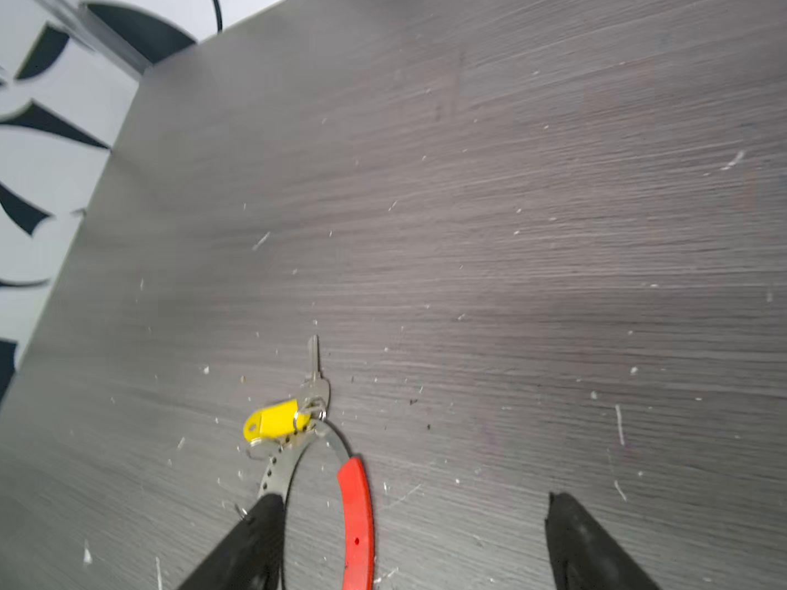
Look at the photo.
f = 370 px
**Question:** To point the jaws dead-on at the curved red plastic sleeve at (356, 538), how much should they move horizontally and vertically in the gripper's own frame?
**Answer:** Go 3.2 centimeters to the left and 12.0 centimeters down.

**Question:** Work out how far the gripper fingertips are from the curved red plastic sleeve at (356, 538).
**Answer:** That's about 14.3 centimeters.

